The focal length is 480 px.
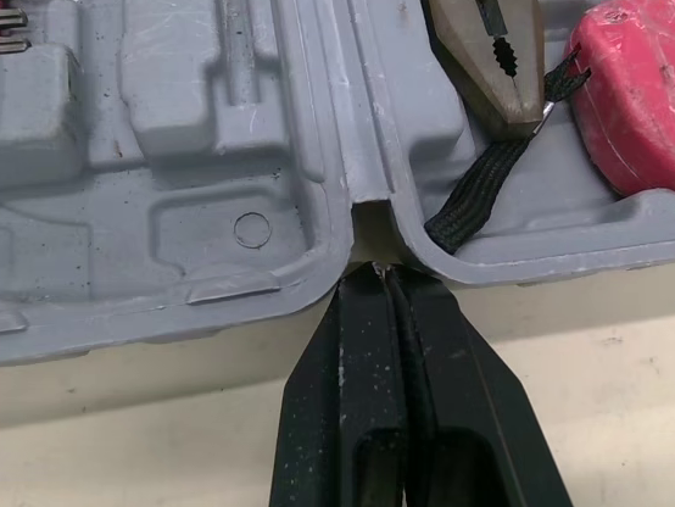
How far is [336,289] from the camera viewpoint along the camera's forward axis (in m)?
0.088

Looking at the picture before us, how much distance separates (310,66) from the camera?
98mm

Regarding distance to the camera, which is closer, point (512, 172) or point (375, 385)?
point (375, 385)

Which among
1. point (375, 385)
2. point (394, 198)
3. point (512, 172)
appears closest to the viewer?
point (375, 385)

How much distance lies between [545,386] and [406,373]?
0.168ft

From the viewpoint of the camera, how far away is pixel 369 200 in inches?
3.58

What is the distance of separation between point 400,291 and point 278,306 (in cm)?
2.2

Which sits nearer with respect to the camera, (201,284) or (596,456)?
(201,284)

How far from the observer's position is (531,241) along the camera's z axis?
0.305ft

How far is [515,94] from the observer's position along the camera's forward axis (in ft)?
0.340

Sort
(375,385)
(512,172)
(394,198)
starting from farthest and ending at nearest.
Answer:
1. (512,172)
2. (394,198)
3. (375,385)

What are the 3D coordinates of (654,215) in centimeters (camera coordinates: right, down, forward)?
(6.5, -0.8, 9.5)

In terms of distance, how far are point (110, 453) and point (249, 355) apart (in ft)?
0.106

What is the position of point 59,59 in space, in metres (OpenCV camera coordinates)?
(-0.058, -0.040, 0.098)

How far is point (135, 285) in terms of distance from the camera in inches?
3.88

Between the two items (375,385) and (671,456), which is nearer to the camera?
(375,385)

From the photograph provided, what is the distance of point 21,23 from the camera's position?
0.105 metres

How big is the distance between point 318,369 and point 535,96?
3.06 inches

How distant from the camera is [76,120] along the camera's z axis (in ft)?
0.324

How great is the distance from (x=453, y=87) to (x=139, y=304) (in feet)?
0.253

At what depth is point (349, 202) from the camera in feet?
0.295

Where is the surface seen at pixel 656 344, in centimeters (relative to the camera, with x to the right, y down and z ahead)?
(7.5, 2.1, 10.9)

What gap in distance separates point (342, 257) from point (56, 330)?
0.049 meters
